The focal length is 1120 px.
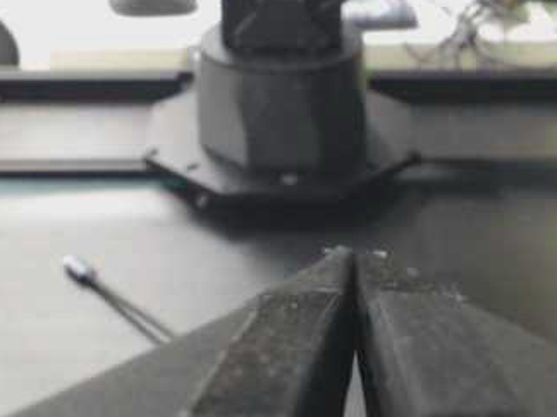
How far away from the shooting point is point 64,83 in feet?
2.767

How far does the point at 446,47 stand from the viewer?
1.014 metres

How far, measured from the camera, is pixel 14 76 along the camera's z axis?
84.7cm

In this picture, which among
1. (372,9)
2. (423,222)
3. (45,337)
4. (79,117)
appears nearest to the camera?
(45,337)

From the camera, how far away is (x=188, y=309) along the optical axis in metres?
0.603

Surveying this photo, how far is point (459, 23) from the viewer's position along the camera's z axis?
41.49 inches

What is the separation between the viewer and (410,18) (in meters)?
1.073

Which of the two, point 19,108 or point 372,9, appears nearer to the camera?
point 19,108

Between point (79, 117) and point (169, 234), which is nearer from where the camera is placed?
point (169, 234)

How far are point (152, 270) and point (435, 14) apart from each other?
551 mm

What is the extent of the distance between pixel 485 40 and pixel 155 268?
1.654 feet

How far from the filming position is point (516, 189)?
715mm

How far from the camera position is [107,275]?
2.088 feet

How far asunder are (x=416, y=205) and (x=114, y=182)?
196 mm

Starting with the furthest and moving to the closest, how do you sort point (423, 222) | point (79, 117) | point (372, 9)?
point (372, 9)
point (79, 117)
point (423, 222)

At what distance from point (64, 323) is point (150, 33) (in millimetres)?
537

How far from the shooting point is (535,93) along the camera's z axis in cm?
83.9

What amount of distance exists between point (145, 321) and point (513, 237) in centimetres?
22.6

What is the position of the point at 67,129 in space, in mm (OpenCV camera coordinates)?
(-148, -55, 799)

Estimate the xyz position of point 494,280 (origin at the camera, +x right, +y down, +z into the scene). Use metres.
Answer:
(0.121, 0.041, 0.622)

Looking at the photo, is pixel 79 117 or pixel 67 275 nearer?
pixel 67 275

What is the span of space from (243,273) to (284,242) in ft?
0.131

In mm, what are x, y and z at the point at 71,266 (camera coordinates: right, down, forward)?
(-115, 33, 632)
